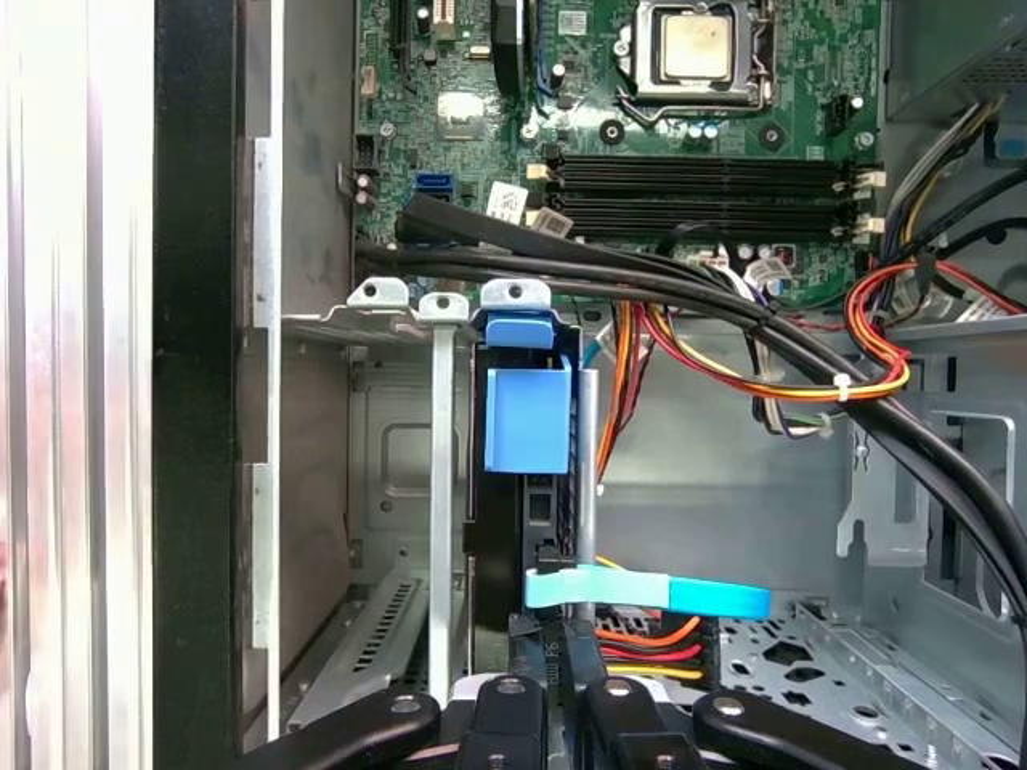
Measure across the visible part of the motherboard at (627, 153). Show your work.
True span ≈ 24.3 cm
Edge pixels: (357, 153), (875, 153)
Span in pixels = 875 - 357 = 518 px
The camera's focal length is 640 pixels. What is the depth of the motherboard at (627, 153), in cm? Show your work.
Depth = focal length · true span / span in pixels = 640 · 24.3 / 518 = 30.0 cm
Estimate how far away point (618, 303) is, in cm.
24.4
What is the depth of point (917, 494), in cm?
25.5
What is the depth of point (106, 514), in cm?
32.0
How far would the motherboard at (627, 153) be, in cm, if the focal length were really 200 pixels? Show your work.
Depth = focal length · true span / span in pixels = 200 · 24.3 / 518 = 9.4 cm
